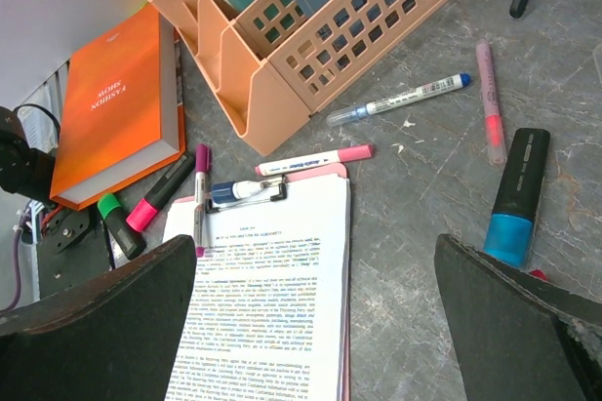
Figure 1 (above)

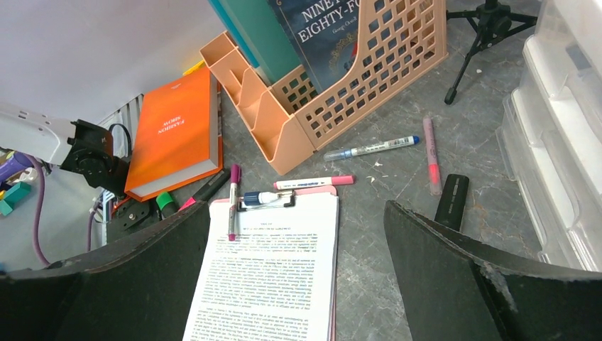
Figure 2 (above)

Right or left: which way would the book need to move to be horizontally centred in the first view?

right

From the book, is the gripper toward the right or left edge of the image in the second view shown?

right

